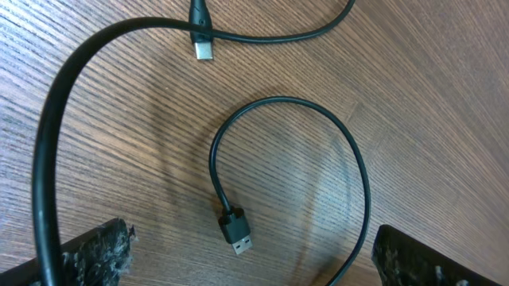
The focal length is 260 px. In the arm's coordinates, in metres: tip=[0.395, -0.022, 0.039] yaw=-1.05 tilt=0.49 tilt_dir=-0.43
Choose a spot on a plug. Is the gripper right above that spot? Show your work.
Plug: pixel (234, 226)
Where the gripper would land: (217, 191)
Gap right in the image ~ 0.008 m
Gap up in the image ~ -0.020 m
Image right, in the arm's axes = (cos(yaw), sin(yaw)) = (cos(-1.05), sin(-1.05)) = (0.498, -0.867)
Image up, in the arm's axes = (-sin(yaw), cos(yaw)) = (0.867, 0.498)
Move = gap right * image right + gap up * image up = 0.008 * (0.498, -0.867) + (-0.020) * (0.867, 0.498) = (-0.013, -0.017) m
New position = tip + move = (0.395, -0.022) + (-0.013, -0.017) = (0.382, -0.039) m
Distance to move = sqrt((-0.013)**2 + (-0.017)**2) = 0.021 m
Lined up (within 0.02 m)? 0.021 >= 0.02, so no
